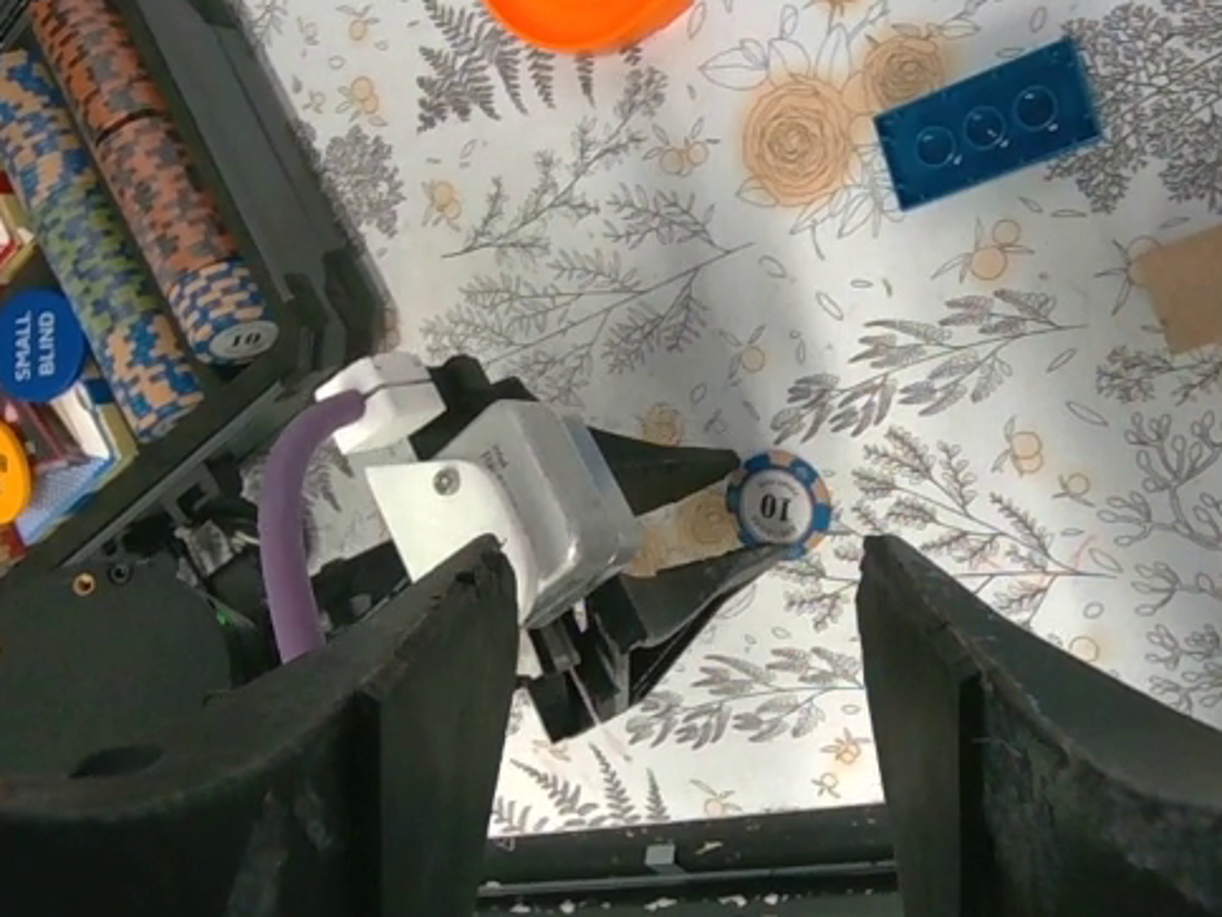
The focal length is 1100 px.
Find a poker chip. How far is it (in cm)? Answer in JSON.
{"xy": [773, 488], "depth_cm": 39.7}
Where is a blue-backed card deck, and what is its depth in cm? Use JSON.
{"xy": [1006, 117], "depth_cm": 33.2}
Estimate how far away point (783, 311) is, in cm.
38.5
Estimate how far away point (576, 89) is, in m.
0.409
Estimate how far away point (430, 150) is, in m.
0.443
